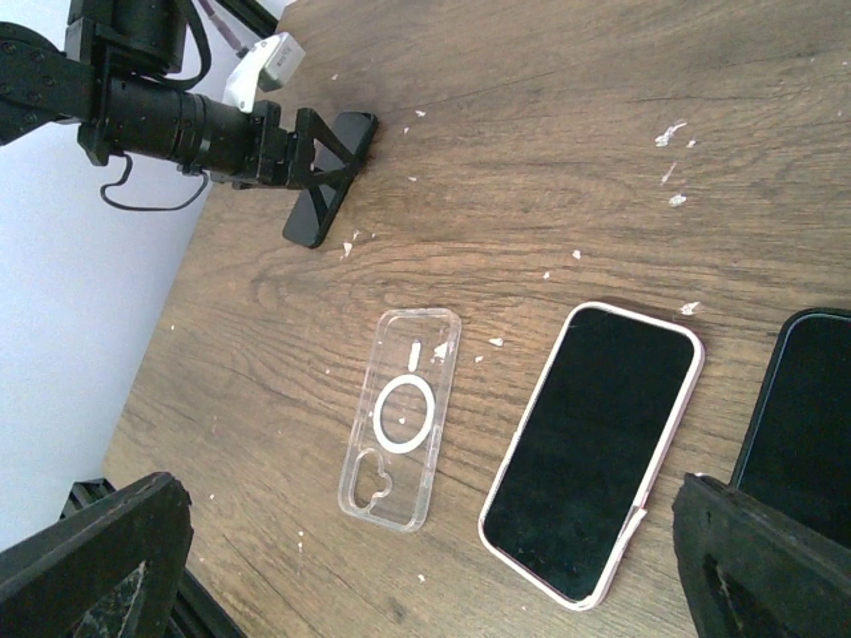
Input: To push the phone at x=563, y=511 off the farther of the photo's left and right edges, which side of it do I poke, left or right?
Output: right
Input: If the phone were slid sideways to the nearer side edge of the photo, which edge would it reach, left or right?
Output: right
